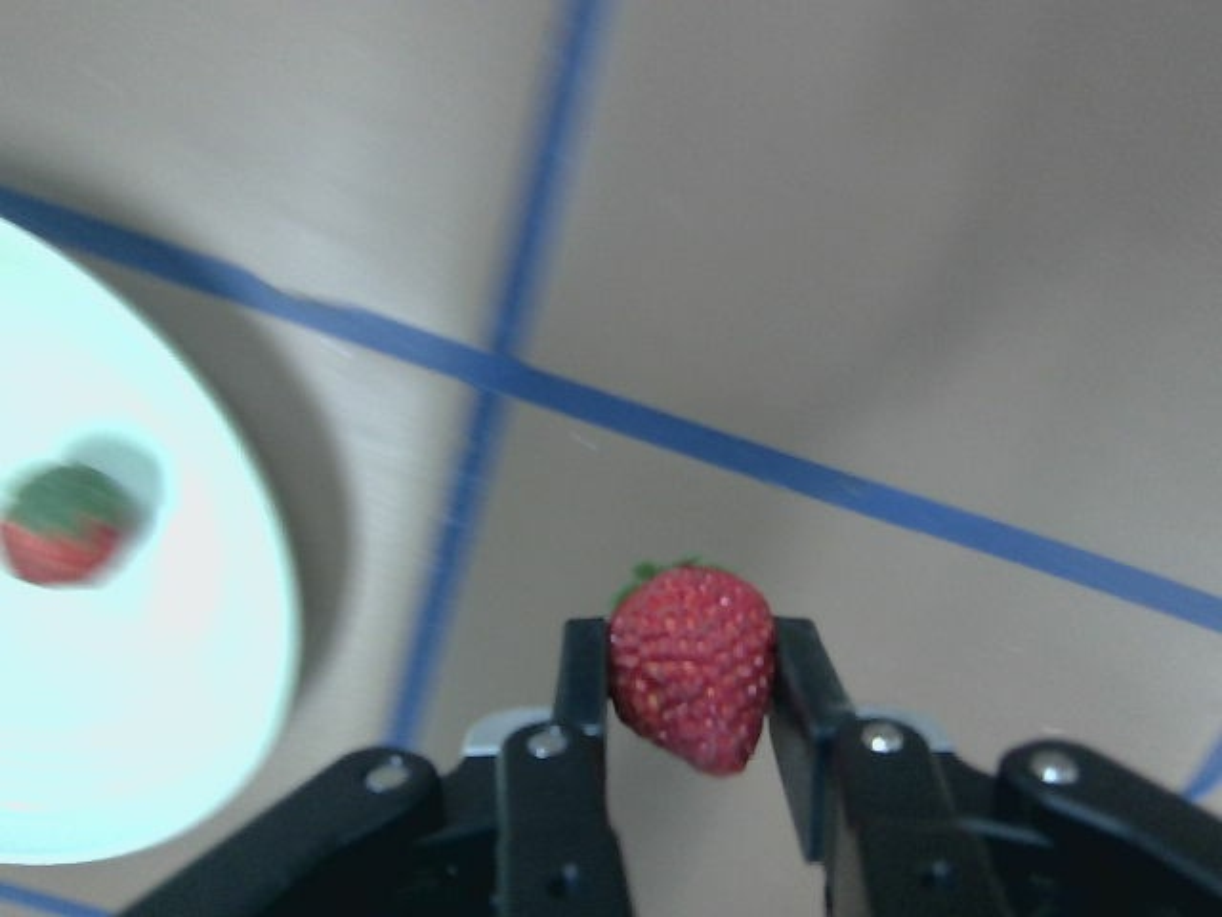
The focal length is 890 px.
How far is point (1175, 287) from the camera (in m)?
0.22
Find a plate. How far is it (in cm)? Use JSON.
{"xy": [146, 677], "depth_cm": 24.9}
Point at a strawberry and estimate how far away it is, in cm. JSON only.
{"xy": [690, 631], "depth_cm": 14.4}
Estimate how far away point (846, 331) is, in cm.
22.4
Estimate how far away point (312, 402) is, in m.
0.23
